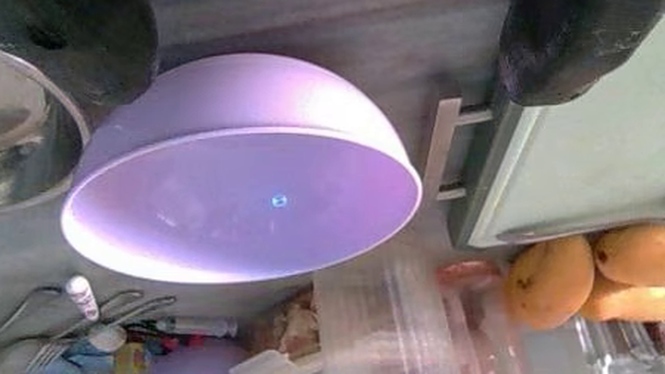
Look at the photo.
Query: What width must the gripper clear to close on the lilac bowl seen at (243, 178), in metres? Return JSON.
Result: {"estimate_m": 0.115}
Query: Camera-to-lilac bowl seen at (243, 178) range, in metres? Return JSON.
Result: {"estimate_m": 0.285}
